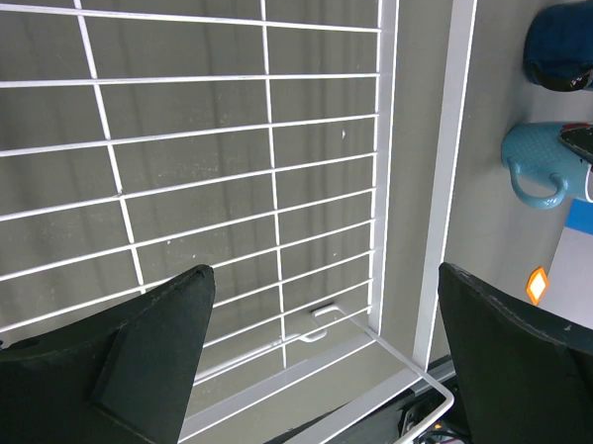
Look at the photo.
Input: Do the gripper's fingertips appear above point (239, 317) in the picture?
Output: yes
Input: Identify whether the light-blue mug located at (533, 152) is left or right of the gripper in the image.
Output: right
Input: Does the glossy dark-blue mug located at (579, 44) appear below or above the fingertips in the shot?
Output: above
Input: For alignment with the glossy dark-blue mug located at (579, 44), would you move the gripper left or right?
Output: right
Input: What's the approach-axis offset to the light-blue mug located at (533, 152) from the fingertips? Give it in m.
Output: 0.253
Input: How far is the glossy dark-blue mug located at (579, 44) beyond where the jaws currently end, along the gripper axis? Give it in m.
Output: 0.295
